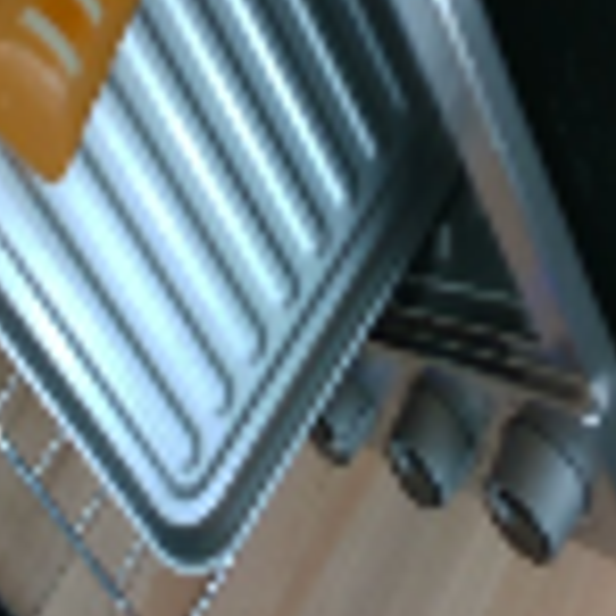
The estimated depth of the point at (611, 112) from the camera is 38.6 cm.
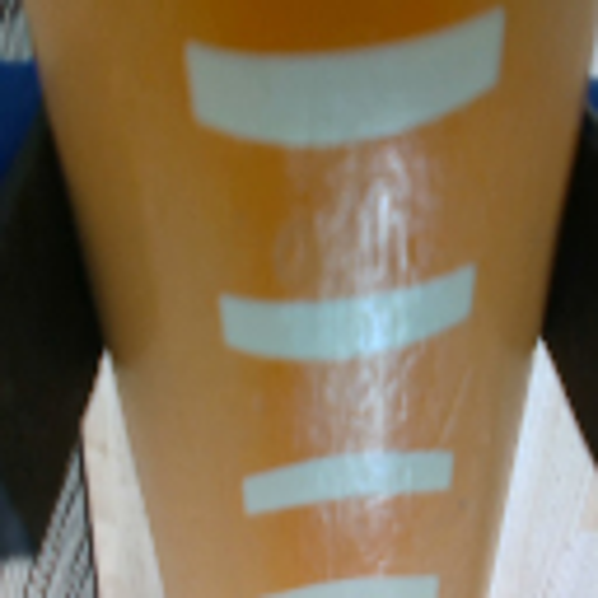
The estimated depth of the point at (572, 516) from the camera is 42.1 cm.
